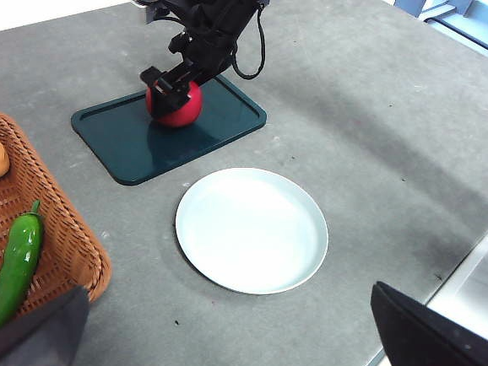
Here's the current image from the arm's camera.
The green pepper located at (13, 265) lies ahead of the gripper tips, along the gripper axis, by 9in.
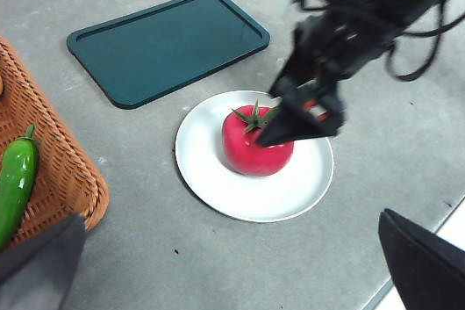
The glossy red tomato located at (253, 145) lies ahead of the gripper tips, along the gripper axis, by 12in.
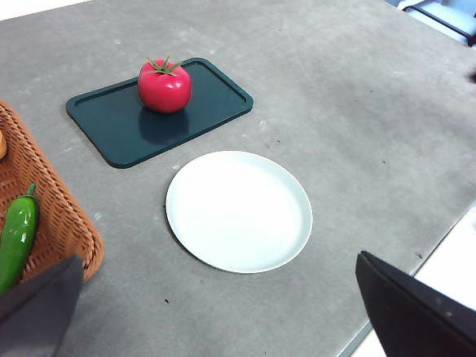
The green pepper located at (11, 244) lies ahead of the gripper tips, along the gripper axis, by 9in.
